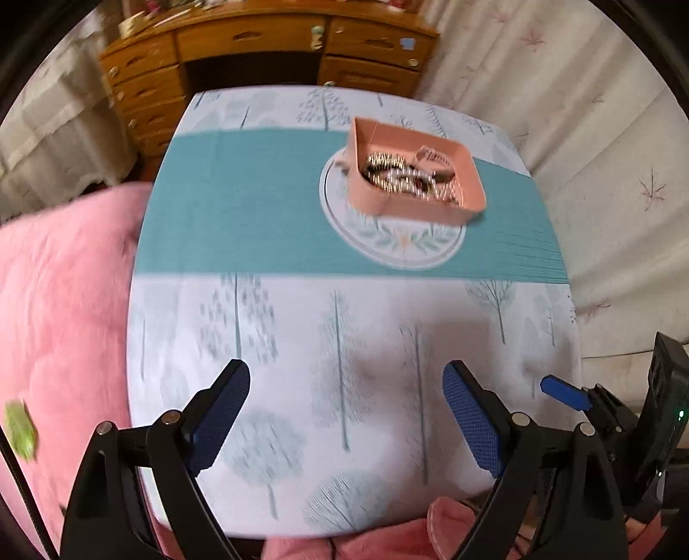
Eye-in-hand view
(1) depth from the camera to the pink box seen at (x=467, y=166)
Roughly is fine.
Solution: ~324 mm
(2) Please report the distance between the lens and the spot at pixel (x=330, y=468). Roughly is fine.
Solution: ~225 mm
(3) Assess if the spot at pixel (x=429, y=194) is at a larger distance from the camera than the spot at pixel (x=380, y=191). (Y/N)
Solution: Y
